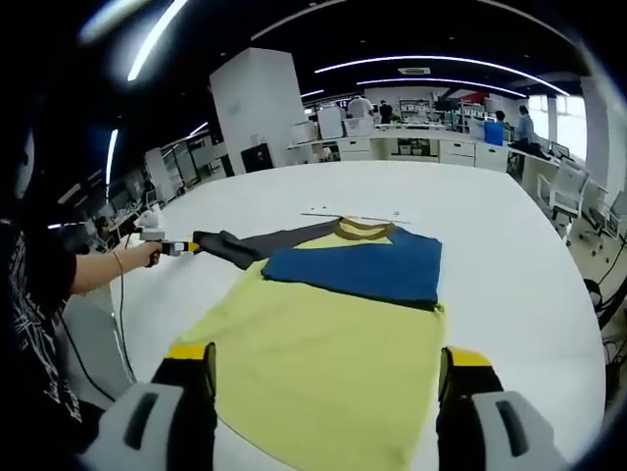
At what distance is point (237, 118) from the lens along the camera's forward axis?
7.486 feet

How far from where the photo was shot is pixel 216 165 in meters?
4.550

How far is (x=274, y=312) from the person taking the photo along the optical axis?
29.3 cm

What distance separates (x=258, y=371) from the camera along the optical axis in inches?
8.51

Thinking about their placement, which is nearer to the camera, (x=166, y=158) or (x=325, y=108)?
(x=325, y=108)

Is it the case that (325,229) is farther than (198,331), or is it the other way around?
(325,229)

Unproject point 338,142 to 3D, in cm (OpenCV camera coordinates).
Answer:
(16.9, -120.7, 209.4)

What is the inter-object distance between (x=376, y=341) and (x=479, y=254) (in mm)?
257

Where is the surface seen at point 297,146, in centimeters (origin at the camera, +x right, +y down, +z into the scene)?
(-36.3, -144.0, 260.3)

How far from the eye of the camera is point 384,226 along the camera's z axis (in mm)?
421

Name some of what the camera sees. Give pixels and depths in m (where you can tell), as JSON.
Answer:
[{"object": "wide white bench", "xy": [509, 265]}, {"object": "garment", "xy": [333, 324], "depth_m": 0.260}]

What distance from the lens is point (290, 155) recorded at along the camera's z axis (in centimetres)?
267.9

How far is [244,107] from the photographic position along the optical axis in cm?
220.4

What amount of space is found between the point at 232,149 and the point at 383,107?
4.329m

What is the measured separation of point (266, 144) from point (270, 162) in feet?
0.815

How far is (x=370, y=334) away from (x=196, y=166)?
598.2 cm

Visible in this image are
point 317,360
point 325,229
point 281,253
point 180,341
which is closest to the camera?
point 317,360

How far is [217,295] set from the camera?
13.67 inches
